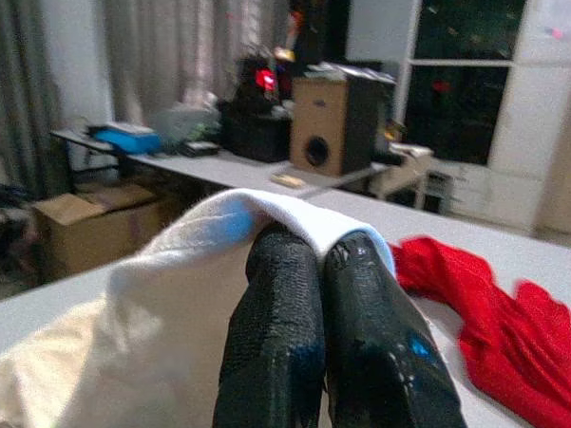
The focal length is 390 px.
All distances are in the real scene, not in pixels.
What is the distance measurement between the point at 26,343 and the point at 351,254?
0.51 m

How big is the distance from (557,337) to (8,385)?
663 mm

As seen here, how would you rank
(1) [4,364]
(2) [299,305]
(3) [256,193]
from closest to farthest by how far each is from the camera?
(2) [299,305] < (3) [256,193] < (1) [4,364]

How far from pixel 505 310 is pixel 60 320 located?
601 millimetres

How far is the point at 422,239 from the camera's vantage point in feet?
2.24

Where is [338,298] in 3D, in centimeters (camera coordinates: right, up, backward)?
(0.9, -1.5, -6.8)

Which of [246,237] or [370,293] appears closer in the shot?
[370,293]

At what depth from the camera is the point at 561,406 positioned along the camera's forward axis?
0.42 m

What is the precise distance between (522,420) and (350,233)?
19.03 inches

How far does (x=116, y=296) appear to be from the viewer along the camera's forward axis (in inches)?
4.77

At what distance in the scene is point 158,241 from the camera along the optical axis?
0.11m

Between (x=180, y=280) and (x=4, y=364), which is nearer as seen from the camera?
(x=180, y=280)

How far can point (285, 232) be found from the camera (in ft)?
0.28

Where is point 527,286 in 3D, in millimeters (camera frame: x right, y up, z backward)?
(390, -116, -622)

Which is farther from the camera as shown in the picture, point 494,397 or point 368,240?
point 494,397

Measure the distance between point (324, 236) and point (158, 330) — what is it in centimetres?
7.0

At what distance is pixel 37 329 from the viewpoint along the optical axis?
497mm

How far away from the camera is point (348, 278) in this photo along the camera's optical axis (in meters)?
0.07

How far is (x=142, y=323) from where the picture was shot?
0.12m

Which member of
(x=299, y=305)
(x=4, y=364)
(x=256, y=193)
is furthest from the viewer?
(x=4, y=364)

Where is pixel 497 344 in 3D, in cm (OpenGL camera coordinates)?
(27.2, -16.9, -49.8)

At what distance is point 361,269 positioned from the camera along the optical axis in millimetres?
71

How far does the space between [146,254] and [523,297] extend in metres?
0.64
